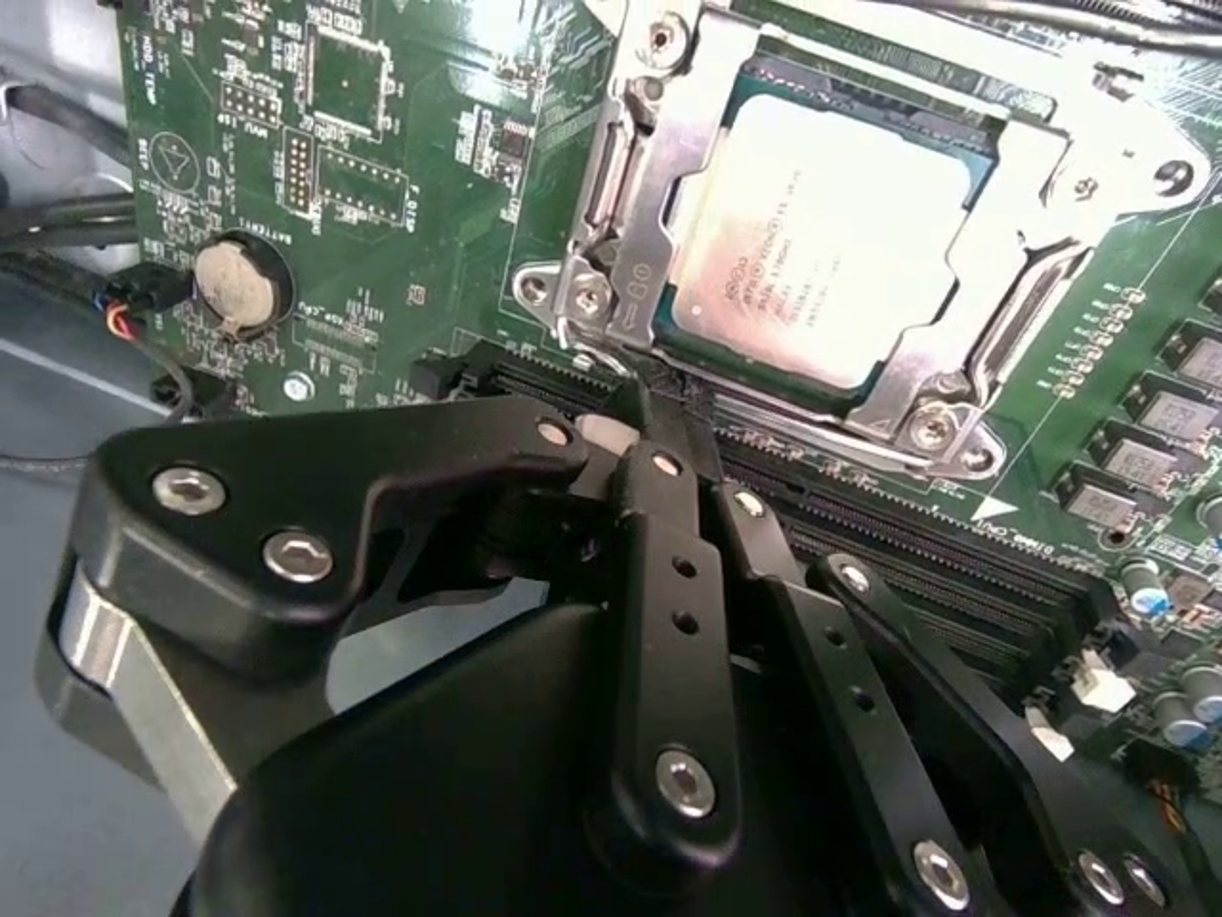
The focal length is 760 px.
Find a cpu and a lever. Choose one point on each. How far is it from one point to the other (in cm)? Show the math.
Cpu: pixel (827, 239), depth ≈ 12.7 cm
Lever: pixel (604, 197), depth ≈ 13.5 cm
Difference in the image plane ≈ 3.9 cm
Depth difference = 13.5 - 12.7 = 0.8 cm
Distance = sqrt(difference in the image plane^2 + depth difference^2) = sqrt(3.9^2 + 0.8^2) = 4.0 cm
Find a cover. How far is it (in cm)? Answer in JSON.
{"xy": [917, 383], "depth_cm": 13.7}
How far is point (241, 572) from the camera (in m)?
0.07
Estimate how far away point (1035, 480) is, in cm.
14.7
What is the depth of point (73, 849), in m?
0.11
